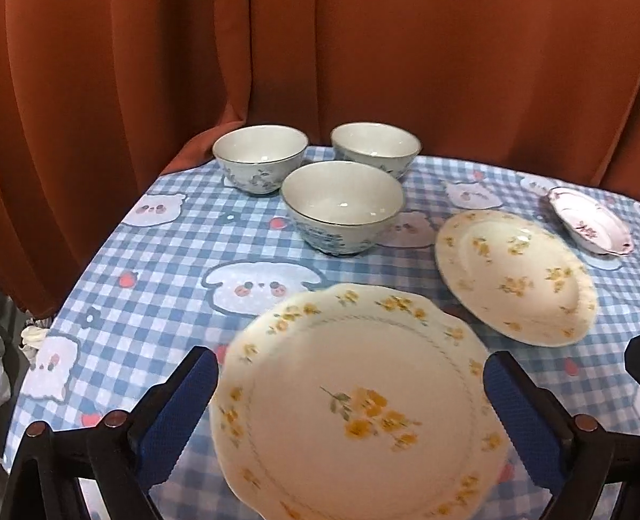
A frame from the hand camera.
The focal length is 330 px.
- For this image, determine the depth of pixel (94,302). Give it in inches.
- 11.7 inches
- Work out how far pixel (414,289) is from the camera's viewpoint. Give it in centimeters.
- 32.6 centimeters
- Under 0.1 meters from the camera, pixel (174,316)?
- nope
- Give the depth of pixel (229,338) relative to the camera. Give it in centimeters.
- 28.0 centimeters
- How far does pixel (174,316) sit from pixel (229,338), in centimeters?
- 6.4 centimeters
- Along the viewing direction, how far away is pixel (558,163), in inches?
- 19.8 inches
